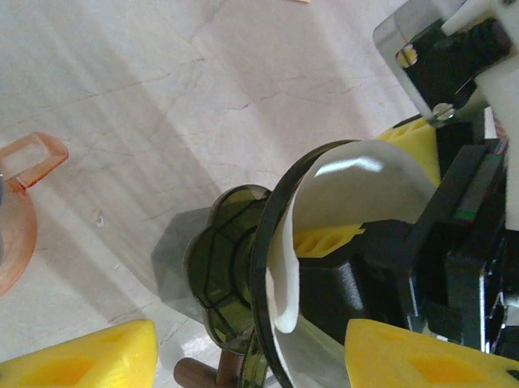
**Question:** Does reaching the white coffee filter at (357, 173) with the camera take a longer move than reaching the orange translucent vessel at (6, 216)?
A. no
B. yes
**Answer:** A. no

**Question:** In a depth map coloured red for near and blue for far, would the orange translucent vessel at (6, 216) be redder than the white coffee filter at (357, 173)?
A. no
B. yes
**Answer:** A. no

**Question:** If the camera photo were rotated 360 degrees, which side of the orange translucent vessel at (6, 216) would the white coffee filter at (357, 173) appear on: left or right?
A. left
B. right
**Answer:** B. right

